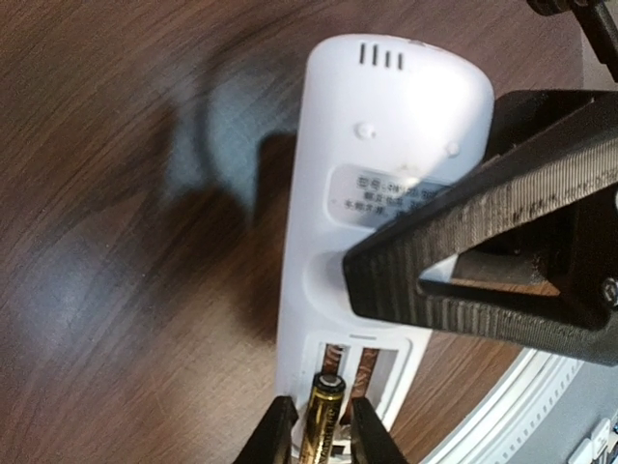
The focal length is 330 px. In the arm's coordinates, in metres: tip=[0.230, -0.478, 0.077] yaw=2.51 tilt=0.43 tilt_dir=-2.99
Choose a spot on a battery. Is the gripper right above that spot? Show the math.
Battery: at (329, 386)
Going straight down, the gripper lands at: (320, 410)
Offset right in the image ≈ 0.001 m
Offset up in the image ≈ 0.012 m
Image right, in the arm's axes = (cos(yaw), sin(yaw)) = (cos(2.51), sin(2.51)) = (-0.807, 0.590)
Image up, in the arm's axes = (-sin(yaw), cos(yaw)) = (-0.590, -0.807)
Move = offset right * image right + offset up * image up = 0.001 * (-0.807, 0.590) + 0.012 * (-0.590, -0.807) = (-0.008, -0.009) m
Goal = tip + move = (0.230, -0.478) + (-0.008, -0.009) = (0.222, -0.487) m
Distance to move = sqrt((-0.008)^2 + (-0.009)^2) = 0.012 m
Lined up (within 0.02 m)? 0.012 < 0.02, so yes
